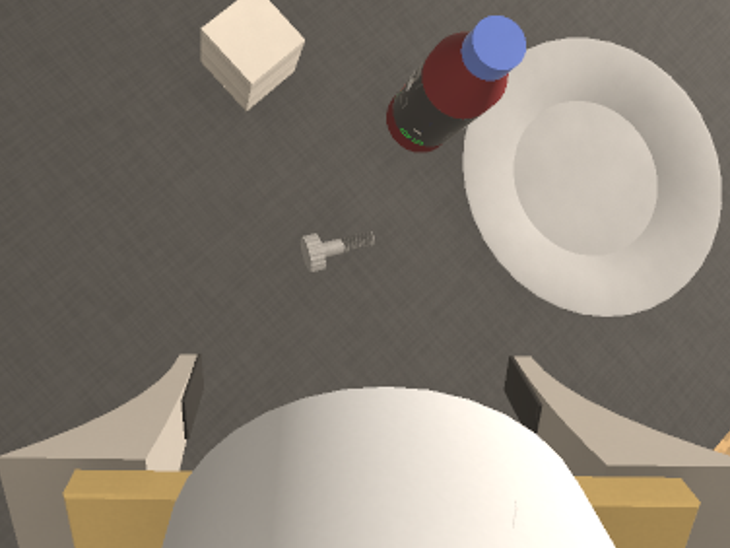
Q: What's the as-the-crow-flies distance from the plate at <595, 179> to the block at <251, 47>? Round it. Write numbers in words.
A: twenty-seven centimetres
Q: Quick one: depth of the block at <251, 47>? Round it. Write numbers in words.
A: thirty-four centimetres
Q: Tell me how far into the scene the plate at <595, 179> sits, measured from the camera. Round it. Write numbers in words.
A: forty-four centimetres
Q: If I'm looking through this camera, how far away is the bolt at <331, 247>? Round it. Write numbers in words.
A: thirty-seven centimetres
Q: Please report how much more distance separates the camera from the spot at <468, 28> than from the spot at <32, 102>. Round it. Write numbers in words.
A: nine centimetres
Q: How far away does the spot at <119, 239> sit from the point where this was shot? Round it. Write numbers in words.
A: thirty-five centimetres
